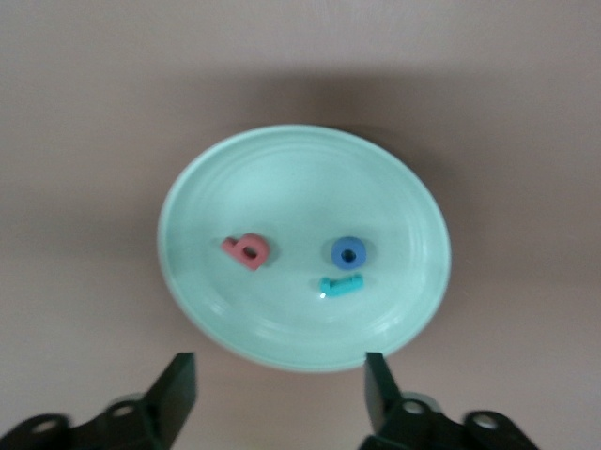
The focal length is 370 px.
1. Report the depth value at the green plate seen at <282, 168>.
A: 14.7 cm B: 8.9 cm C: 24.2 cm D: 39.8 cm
C
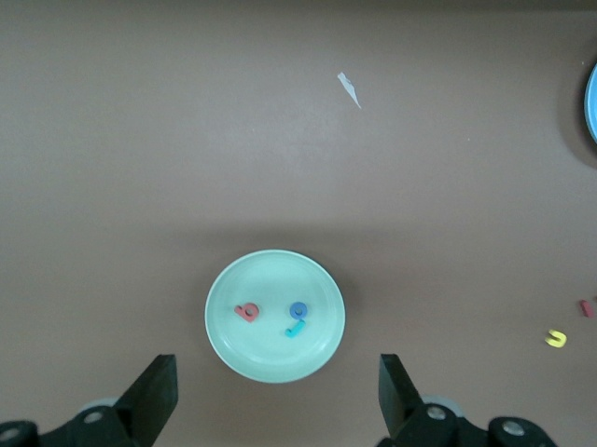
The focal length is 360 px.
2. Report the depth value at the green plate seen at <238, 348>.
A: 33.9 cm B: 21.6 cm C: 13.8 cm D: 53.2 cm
D
